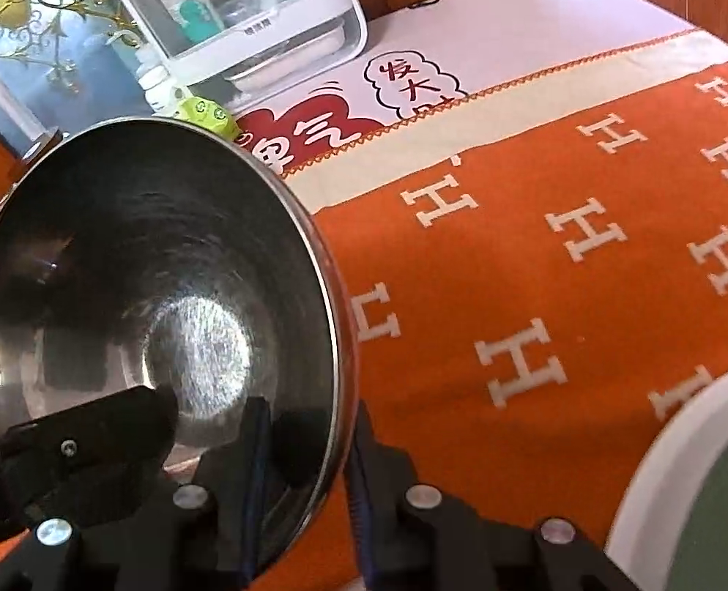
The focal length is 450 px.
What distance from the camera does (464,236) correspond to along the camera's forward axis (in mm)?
317

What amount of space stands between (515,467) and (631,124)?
0.308 m

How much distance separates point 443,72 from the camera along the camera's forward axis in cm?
45.3

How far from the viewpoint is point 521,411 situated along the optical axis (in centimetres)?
23.6

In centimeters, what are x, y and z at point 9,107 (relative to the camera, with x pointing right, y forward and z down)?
(-51.0, 45.9, -28.3)

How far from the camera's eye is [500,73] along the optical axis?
420mm

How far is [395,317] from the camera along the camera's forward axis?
296 mm

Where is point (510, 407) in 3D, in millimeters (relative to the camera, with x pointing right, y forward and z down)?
(85, 240, 63)

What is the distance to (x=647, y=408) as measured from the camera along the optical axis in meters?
0.211

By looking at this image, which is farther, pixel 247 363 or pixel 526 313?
pixel 526 313

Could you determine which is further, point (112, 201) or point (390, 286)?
point (390, 286)

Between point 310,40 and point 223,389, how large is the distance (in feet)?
1.603

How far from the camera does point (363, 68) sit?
0.509m

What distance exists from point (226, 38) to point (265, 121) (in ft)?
0.378

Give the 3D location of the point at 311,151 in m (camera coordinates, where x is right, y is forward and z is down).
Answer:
(-0.051, 0.437, -0.147)

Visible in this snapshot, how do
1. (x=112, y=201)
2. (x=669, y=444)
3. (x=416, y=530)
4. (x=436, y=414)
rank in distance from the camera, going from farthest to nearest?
(x=436, y=414), (x=669, y=444), (x=112, y=201), (x=416, y=530)

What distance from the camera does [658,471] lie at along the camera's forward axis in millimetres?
177

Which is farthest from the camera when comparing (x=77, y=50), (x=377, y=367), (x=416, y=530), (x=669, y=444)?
(x=77, y=50)

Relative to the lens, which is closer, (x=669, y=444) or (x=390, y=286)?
(x=669, y=444)

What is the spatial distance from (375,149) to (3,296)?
0.343 meters

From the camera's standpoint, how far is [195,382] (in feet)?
0.484

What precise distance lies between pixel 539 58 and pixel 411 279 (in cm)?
31.7

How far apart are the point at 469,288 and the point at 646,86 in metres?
0.302
